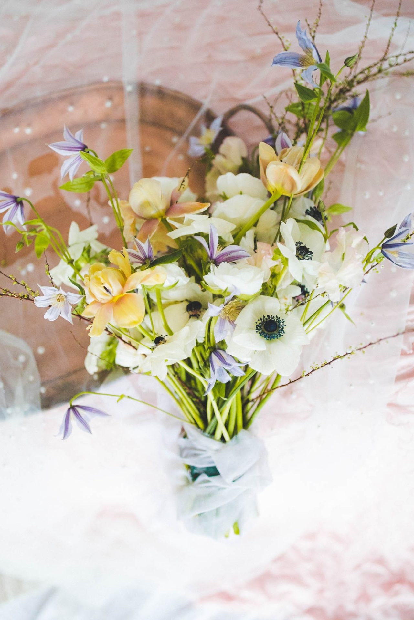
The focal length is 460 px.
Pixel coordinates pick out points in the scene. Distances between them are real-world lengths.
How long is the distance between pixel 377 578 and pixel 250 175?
79 cm

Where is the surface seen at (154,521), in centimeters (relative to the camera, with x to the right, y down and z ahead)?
(-10, 41, 88)

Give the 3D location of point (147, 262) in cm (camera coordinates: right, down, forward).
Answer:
(-6, -5, 47)

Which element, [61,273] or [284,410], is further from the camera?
[284,410]

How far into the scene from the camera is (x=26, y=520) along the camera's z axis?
83 centimetres

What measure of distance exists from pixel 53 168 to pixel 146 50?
0.25 meters

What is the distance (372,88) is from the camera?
0.71 meters

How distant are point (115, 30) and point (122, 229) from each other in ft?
1.52

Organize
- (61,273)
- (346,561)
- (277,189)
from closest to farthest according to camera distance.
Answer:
(277,189) < (61,273) < (346,561)

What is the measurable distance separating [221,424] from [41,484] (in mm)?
409

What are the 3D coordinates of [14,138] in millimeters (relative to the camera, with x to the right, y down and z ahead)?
(-319, -285, 759)

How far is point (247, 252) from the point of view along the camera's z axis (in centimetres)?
51

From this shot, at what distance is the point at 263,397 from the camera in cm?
71

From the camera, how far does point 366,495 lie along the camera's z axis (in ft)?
2.78

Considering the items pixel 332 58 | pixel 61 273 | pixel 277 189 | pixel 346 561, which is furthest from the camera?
pixel 346 561

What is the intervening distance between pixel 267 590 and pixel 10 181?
0.89 metres

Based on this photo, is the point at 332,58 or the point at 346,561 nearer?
the point at 332,58

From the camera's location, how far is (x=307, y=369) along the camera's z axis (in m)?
0.75

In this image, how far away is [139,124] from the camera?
79 cm

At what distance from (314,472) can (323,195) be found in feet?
1.58

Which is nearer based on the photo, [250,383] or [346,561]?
[250,383]

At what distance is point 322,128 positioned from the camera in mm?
717

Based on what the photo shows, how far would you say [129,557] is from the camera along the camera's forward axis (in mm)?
883
